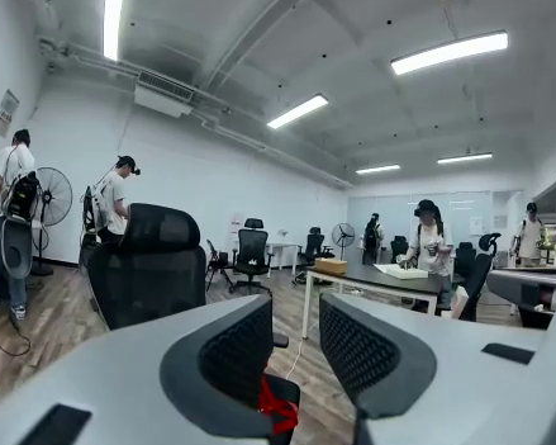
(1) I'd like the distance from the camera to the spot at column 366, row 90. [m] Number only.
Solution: 2.772
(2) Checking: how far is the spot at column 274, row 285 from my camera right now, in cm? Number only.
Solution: 356.4
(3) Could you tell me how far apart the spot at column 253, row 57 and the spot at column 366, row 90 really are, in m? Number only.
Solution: 2.090
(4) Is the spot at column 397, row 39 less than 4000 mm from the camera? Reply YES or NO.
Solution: YES
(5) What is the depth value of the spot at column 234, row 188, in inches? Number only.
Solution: 160.3
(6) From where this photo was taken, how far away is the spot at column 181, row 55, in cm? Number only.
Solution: 221.8
